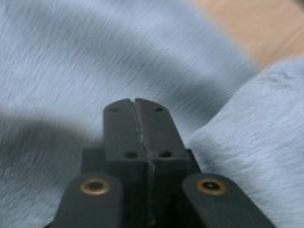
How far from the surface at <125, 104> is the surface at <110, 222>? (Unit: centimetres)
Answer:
~6.4 cm
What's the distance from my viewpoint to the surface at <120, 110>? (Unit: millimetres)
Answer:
~113 mm
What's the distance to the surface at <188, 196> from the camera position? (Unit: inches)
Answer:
~2.8 in
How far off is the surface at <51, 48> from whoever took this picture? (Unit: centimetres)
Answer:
~19.4 cm
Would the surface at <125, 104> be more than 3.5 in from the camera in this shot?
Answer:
Yep
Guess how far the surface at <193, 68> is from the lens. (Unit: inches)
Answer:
~9.7 in
